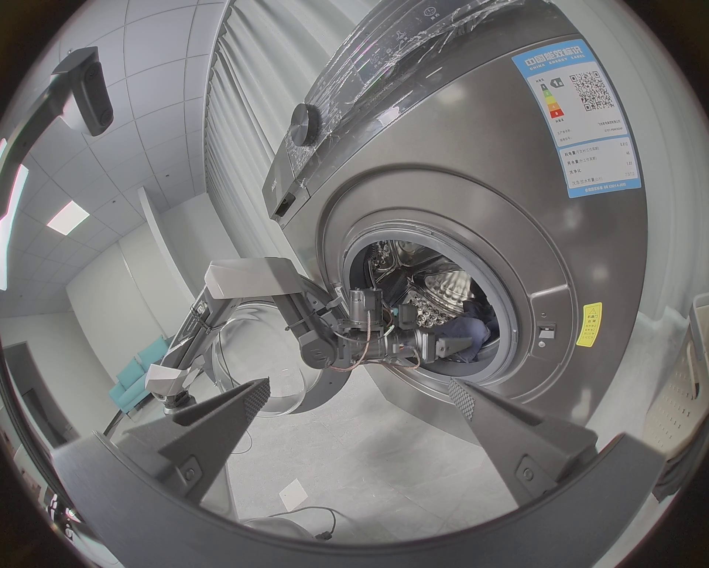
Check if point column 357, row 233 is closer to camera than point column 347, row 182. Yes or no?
No
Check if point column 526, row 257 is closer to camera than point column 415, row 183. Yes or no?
Yes
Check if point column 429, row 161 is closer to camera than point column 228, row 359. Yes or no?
Yes
